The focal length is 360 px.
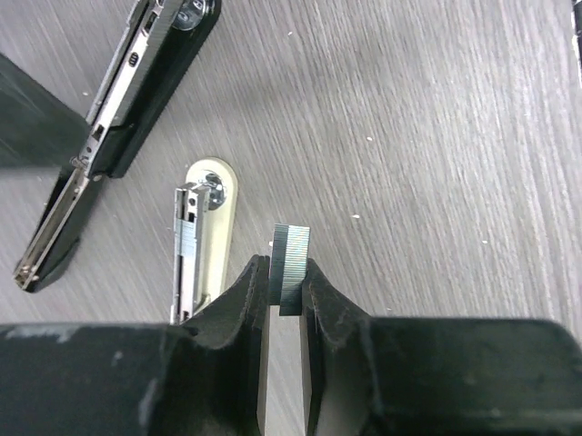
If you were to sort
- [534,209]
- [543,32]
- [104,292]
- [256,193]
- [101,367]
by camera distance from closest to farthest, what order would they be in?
[101,367]
[543,32]
[534,209]
[256,193]
[104,292]

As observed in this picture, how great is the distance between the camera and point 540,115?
7.31 inches

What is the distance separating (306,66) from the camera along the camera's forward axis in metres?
0.209

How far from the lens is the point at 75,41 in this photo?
0.244m

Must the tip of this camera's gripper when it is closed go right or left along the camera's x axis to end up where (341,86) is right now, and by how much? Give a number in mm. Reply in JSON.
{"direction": "right", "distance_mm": 32}

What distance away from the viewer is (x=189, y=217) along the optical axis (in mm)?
231

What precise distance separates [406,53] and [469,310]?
16.3 centimetres

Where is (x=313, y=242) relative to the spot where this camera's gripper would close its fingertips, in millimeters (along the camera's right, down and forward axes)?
(18, -3, 95)

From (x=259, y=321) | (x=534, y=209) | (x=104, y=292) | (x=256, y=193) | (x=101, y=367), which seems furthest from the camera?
(x=104, y=292)

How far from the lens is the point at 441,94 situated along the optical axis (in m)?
0.195

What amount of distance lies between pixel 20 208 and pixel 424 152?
1.090 ft

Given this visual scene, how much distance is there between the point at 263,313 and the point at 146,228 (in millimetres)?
218

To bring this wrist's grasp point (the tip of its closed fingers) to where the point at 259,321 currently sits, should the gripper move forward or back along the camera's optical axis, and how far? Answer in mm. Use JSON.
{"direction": "back", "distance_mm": 65}

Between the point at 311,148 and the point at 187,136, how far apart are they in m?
0.087

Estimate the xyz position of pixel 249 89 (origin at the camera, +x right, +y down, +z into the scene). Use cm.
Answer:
(-2.6, -8.2, 22.2)

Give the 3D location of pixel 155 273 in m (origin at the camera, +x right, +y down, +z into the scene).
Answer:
(-0.111, 0.044, 0.291)

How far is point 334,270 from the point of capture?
247mm

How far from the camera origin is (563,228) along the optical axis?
200mm

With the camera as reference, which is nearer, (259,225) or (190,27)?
(190,27)

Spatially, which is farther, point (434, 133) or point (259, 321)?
point (434, 133)

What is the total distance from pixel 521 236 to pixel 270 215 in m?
0.155

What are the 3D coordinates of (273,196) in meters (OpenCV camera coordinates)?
(-0.013, -0.016, 0.241)

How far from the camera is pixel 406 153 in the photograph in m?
0.210

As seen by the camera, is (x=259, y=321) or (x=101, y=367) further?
(x=259, y=321)

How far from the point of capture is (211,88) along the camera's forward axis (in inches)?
9.00

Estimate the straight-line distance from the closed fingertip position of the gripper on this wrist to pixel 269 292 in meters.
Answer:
0.041
